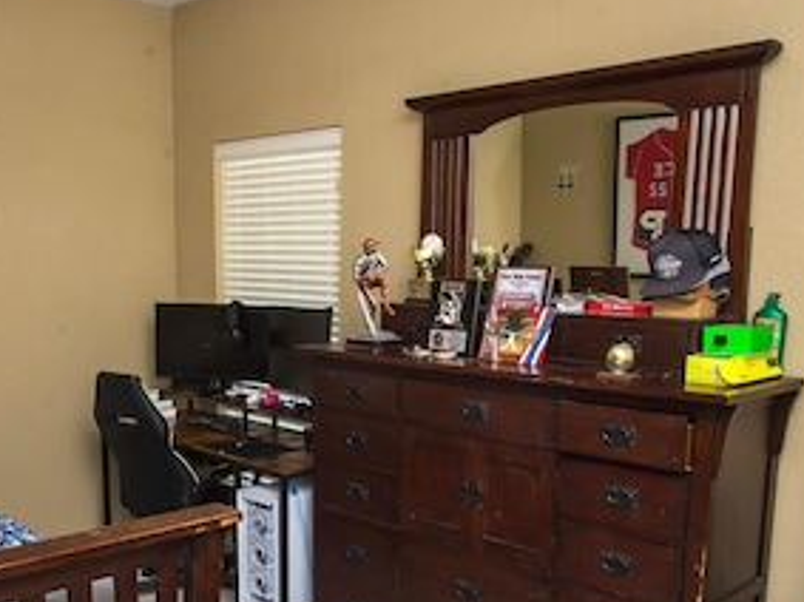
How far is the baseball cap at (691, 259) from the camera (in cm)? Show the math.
Opposite edges: (647, 263), (728, 263)
Physical size ≈ 22.2 cm
Size in the image = 728 − 647 = 81 px
Focal length ≈ 870 px
Distance from the camera = focal length × physical size ÷ size in the image = 870 × 22.2 ÷ 81 = 238.4 cm
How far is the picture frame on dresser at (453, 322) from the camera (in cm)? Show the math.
Opposite edges: (463, 279), (450, 356)
Physical size ≈ 25.4 cm
Size in the image = √((463 − 450)² + (356 − 279)²) = 78 px
Distance from the camera = focal length × physical size ÷ size in the image = 870 × 25.4 ÷ 78 = 283.3 cm
